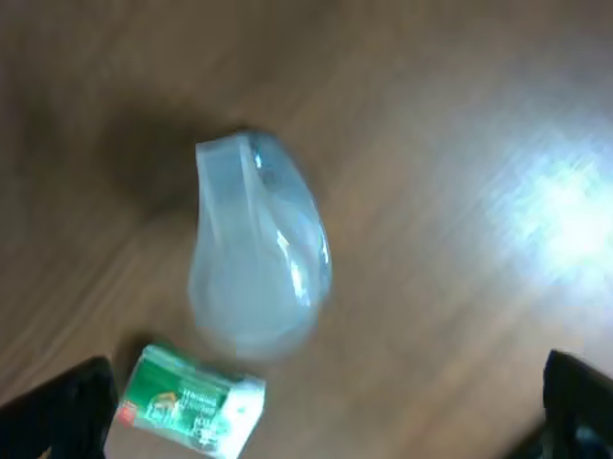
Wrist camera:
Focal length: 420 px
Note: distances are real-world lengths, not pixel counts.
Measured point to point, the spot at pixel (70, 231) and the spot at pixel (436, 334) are 257 millimetres apart.
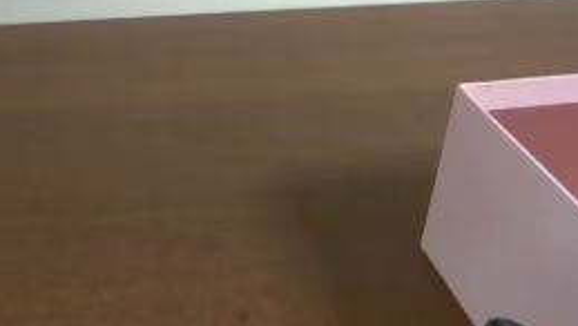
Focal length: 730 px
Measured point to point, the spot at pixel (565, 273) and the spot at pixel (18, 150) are 301 millimetres apart.
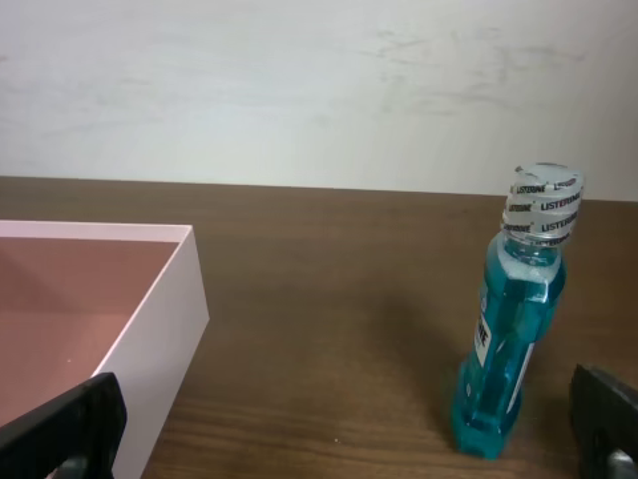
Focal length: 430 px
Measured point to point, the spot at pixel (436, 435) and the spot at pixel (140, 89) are 560 millimetres apart.
